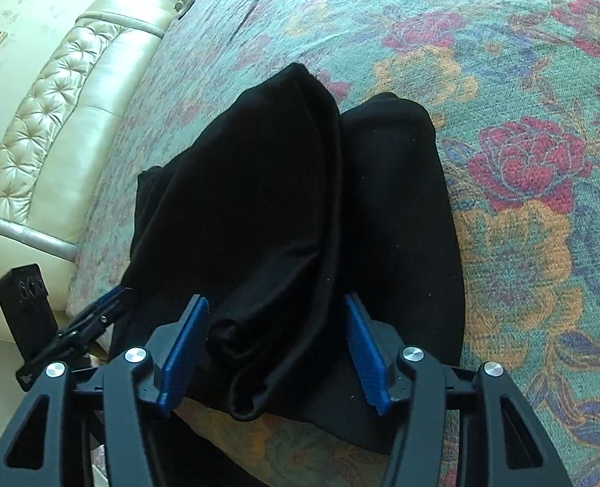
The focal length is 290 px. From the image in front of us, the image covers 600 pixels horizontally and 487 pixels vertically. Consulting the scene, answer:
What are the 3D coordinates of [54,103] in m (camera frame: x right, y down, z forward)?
(-1.108, -0.628, 0.827)

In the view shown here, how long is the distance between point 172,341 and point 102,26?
70.83 inches

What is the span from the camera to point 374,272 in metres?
0.13

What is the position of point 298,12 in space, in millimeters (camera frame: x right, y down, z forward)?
(5, -306, 292)

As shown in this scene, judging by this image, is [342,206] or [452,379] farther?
[342,206]

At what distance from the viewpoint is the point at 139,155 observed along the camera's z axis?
60.1 cm

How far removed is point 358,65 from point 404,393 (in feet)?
0.74

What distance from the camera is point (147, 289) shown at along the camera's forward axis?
220mm

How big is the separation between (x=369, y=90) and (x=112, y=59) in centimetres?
150.6

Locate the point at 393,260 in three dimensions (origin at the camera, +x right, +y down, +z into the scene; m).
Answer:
(0.042, 0.008, 0.123)

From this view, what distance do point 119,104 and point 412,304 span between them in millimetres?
1402

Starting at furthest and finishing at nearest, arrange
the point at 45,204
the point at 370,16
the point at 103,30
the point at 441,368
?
1. the point at 103,30
2. the point at 45,204
3. the point at 370,16
4. the point at 441,368

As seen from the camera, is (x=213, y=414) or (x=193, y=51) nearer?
(x=213, y=414)

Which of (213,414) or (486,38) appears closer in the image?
(486,38)

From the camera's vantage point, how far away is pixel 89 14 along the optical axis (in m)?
0.89

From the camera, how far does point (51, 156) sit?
2.669ft

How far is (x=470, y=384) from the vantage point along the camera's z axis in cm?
7.0

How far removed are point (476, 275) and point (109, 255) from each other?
0.68 m

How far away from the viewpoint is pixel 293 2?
1.028 feet

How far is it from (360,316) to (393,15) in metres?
0.24

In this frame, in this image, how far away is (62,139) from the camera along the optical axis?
2.775ft

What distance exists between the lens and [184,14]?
111.7cm

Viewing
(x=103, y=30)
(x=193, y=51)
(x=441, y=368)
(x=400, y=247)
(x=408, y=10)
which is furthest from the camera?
(x=103, y=30)
